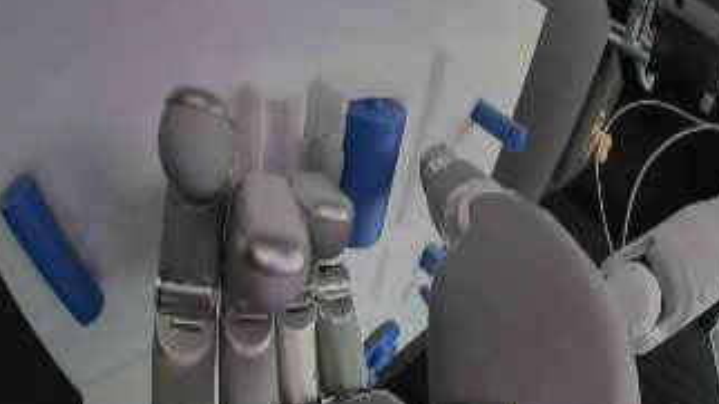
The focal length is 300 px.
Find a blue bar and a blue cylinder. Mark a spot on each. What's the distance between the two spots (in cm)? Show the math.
Blue bar: pixel (514, 139), depth ≈ 19.3 cm
Blue cylinder: pixel (374, 123), depth ≈ 12.1 cm
Offset in the image plane ≈ 10.2 cm
Depth offset = 19.3 − 12.1 = 7.2 cm
Total distance = √(offset in the image plane² + depth offset²) = √(10.2² + 7.2²) = 12.5 cm
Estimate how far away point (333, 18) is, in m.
0.118
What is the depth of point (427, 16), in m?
0.150
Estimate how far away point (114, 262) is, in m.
0.100
